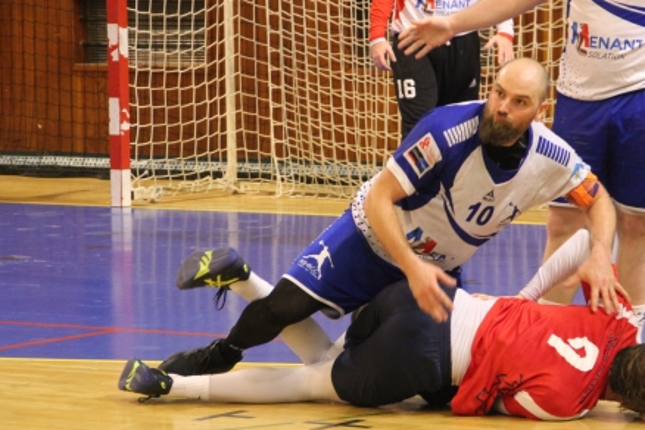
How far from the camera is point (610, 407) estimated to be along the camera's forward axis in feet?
30.1

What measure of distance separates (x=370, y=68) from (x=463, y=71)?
7.52 meters

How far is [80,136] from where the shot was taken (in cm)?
2667

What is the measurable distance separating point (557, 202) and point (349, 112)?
42.4 ft

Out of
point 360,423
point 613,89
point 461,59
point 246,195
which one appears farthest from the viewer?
point 246,195

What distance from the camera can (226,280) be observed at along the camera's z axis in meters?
9.53

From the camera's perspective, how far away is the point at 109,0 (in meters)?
20.1

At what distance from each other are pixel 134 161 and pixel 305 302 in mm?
15271

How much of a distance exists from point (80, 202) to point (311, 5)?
3.79 meters

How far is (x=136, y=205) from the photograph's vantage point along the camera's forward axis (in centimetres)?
2093

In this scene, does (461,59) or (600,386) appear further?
(461,59)

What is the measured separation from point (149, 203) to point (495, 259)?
598 centimetres

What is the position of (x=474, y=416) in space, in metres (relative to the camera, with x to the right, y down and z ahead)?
(0.48, 0.63, 8.82)

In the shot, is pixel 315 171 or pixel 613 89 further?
pixel 315 171

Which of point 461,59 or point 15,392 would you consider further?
point 461,59

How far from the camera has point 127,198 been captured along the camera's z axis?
2048 cm

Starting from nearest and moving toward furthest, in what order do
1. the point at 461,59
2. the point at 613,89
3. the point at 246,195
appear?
the point at 613,89
the point at 461,59
the point at 246,195

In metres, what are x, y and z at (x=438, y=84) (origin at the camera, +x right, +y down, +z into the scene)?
(0.66, -0.74, 15.88)

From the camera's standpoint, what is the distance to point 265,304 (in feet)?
30.5

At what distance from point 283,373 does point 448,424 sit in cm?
83

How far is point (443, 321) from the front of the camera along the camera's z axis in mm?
8736

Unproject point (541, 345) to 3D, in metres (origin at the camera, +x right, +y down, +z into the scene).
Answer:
(0.67, 0.40, 8.58)

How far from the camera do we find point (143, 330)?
11.8 metres
